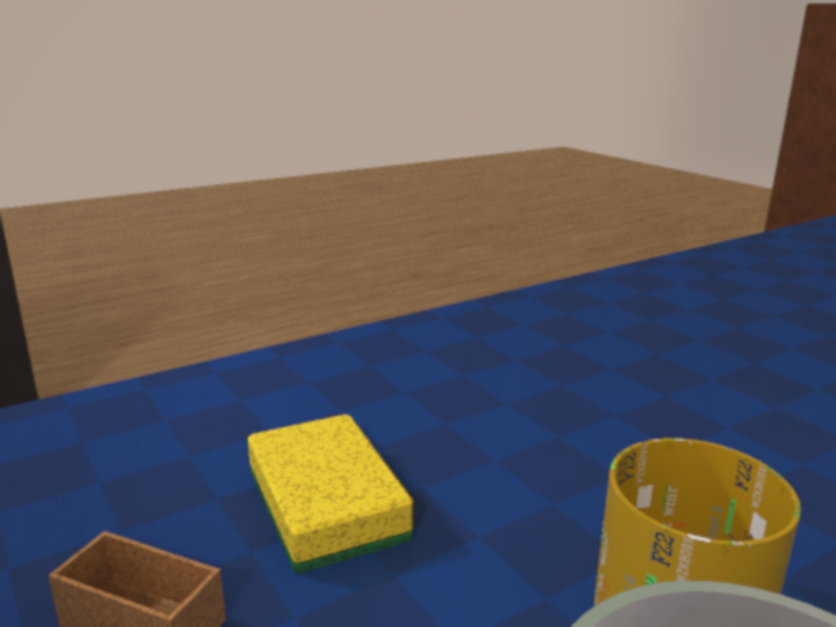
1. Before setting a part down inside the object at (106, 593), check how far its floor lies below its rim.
approx. 0.027 m
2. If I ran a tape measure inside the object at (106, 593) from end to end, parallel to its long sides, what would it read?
approx. 0.063 m
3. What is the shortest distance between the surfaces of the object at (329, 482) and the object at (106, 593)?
approx. 0.041 m
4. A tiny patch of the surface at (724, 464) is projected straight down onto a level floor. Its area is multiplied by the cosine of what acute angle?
approx. 90 degrees
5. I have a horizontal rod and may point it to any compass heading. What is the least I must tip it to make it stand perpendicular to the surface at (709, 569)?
approx. 0 degrees
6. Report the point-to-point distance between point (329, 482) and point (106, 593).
approx. 0.122 m
